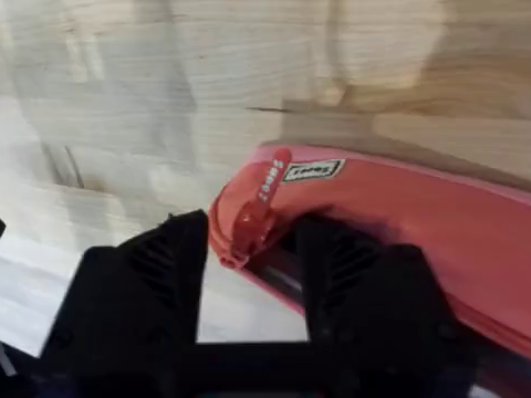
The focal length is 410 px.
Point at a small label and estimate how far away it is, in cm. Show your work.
Position in the image: (323, 169)
Endpoints: (286, 172), (342, 168)
Size in pixels = √((342 - 286)² + (172 - 168)²) = 56 px
Physical size ≈ 3.4 cm
Depth = focal length · physical size / size in pixels = 410 · 3.4 / 56 = 24.9 cm
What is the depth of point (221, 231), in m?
0.23
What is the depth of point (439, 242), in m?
0.21
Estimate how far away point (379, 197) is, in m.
0.23
